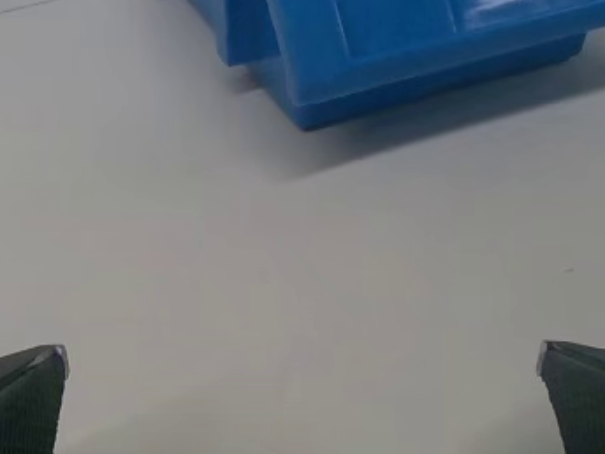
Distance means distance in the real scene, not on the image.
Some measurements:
The segment joining the spot at pixel (581, 41) and the spot at pixel (285, 25) has a length of 4.4 in.
The depth at the spot at pixel (338, 64) is 6.4 in.
Of the spot at pixel (257, 197) and the spot at pixel (285, 25), the one farther from the camera is the spot at pixel (257, 197).
The spot at pixel (581, 41) sits 8.9 in from the camera.
The distance separating the spot at pixel (574, 109) and the spot at pixel (257, 197) is roughly 4.0 in.
The real-world distance between the spot at pixel (289, 197) and the spot at pixel (567, 104) is approximately 3.6 in.
Of the two, the spot at pixel (574, 109) and the spot at pixel (289, 197), the one nearest the camera is the spot at pixel (289, 197).
The spot at pixel (567, 104) has a depth from the camera of 8.6 in.
